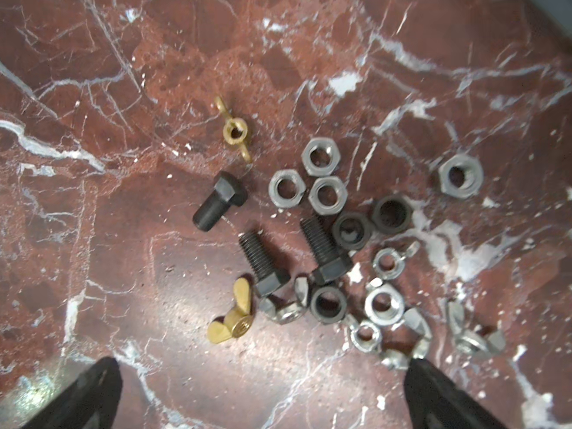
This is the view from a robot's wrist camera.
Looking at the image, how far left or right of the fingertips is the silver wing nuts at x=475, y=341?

13.0 centimetres to the right

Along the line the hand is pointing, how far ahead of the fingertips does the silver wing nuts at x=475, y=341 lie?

5.9 centimetres

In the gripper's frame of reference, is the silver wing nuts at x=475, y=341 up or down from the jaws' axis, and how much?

6.0 centimetres down

